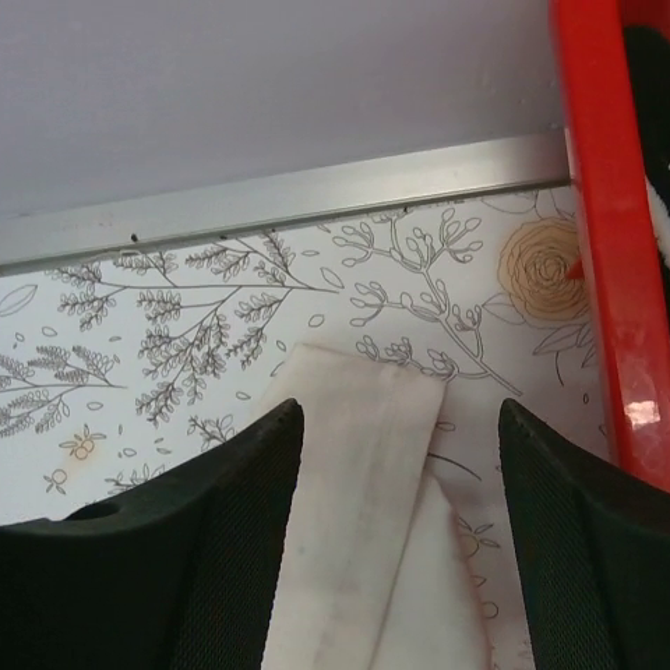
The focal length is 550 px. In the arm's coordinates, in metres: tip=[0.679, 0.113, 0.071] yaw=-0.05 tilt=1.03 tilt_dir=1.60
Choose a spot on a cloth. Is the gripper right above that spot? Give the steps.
Cloth: pixel (373, 586)
Spot straight below the gripper: (418, 415)
Error right in the picture ≈ -0.016 m
Error up in the picture ≈ -0.061 m
Picture right, in the arm's axes = (cos(yaw), sin(yaw)) = (cos(-0.05), sin(-0.05)) = (0.999, -0.050)
Picture up, in the arm's axes = (-sin(yaw), cos(yaw)) = (0.050, 0.999)
Move = error right * picture right + error up * picture up = -0.016 * (0.999, -0.050) + (-0.061) * (0.050, 0.999) = (-0.019, -0.060) m
New position = tip + move = (0.679, 0.113) + (-0.019, -0.060) = (0.660, 0.053) m
Length of the move = sqrt((-0.019)^2 + (-0.060)^2) = 0.063 m
Lined up (within 0.02 m)? 0.063 >= 0.02, so no
